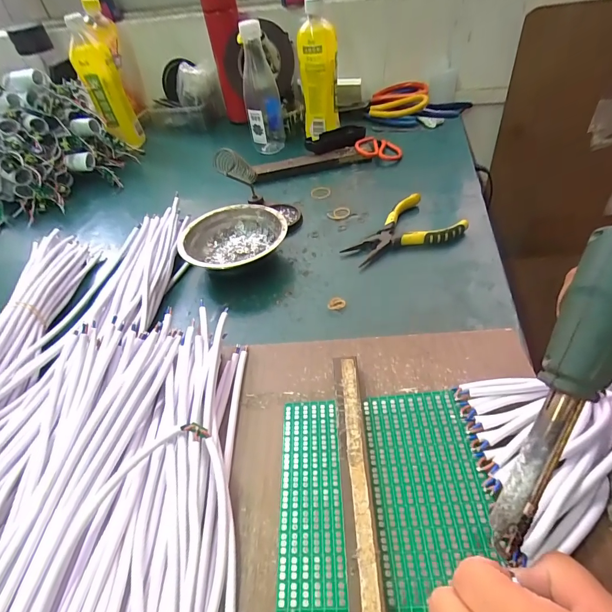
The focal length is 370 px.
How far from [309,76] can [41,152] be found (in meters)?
0.444

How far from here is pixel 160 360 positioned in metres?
0.311

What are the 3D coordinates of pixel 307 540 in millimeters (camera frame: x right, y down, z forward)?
(1, 151, 239)

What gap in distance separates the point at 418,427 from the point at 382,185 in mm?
374

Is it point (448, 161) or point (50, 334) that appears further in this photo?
point (448, 161)

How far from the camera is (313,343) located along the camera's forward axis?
354mm

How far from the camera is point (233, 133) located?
74.6 centimetres

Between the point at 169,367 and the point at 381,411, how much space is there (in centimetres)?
17.8

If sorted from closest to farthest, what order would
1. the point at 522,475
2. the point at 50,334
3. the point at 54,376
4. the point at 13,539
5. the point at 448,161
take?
the point at 522,475
the point at 13,539
the point at 54,376
the point at 50,334
the point at 448,161

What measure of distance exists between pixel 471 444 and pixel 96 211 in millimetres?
620

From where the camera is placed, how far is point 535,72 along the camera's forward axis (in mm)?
612

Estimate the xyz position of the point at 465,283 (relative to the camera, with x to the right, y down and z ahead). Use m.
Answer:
(0.170, -0.024, 0.395)

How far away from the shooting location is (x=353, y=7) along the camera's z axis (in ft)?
1.927

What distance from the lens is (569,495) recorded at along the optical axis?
23.1 centimetres

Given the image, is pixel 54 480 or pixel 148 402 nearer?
pixel 54 480

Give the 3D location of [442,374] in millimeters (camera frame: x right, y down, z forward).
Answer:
(116, 58, 315)

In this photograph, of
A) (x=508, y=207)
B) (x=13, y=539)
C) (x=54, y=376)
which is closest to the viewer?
(x=13, y=539)

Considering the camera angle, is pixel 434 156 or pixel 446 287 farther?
pixel 434 156

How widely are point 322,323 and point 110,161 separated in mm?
534

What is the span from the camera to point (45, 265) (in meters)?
0.437

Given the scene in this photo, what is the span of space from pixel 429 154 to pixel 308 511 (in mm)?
545

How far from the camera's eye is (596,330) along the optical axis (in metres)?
0.179

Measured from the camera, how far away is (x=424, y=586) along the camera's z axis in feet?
0.709
